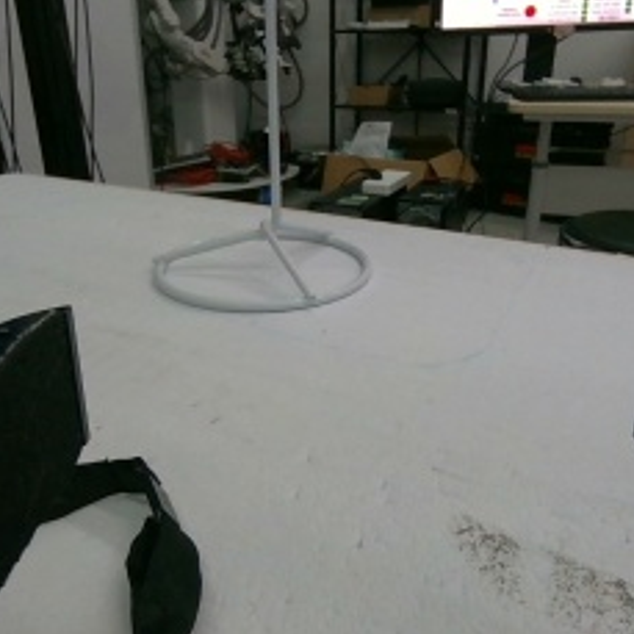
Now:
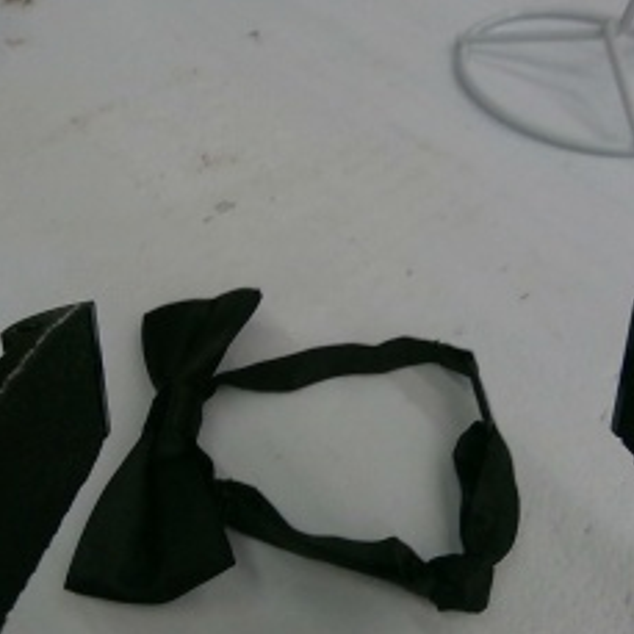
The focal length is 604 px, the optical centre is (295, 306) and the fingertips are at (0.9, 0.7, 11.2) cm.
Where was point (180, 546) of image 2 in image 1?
out of view
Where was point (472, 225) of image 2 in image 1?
[164, 379]
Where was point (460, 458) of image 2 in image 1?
[133, 565]
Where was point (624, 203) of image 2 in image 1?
[303, 338]
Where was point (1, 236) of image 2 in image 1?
out of view
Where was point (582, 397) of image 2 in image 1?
[275, 484]
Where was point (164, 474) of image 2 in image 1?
out of view
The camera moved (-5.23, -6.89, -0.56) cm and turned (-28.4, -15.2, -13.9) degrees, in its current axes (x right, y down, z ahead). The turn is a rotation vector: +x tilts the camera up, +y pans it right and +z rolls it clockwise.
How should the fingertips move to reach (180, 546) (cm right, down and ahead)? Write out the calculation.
Match in image 1: out of view, so can't triangulate
Estimated depth ≈ 15.9 cm
Right of the camera = (x - centre x) * depth / focal length = (180 - 295) * 15.9 / 604 = -3.0 cm
Down from the camera = (y - centre y) * depth / focal length = (546 - 306) * 15.9 / 604 = 6.3 cm
Offset = (right, down, depth) - fingertips = (-3.0, 6.3, 15.9) - (0.9, 0.7, 11.2) = (-3.9, 5.6, 4.7) cm
Between the fingers? no
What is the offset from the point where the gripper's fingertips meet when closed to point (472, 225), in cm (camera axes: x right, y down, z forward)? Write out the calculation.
Match in image 1: (164, 379)
Lens distortion: small
Corrected for the turn = (164, 379) rotated by (28.4, 15.2, 13.9) degrees = (349, 55)
Disparity in y = 55 - 225 = -170 px
Pixels from centre = 55 - 306 = -251 px
Depth = (focal length * move down - pixels from centre * move ahead) / disparity = (604 * (-6.89) - (-251) * (-0.56)) / (-170) = (-4161.56 - 140.56) / (-170) = -4302.12 / (-170) = 25.3 cm
Right of the camera = (x - centre x) * depth / focal length = (472 - 295) * 25.3 / 604 = 7.4 cm
Down from the camera = (y - centre y) * depth / focal length = (225 - 306) * 25.3 / 604 = -3.4 cm
Offset = (right, down, depth) - fingertips = (7.4, -3.4, 25.3) - (0.9, 0.7, 11.2) = (6.5, -4.1, 14.1) cm
Between the fingers? no
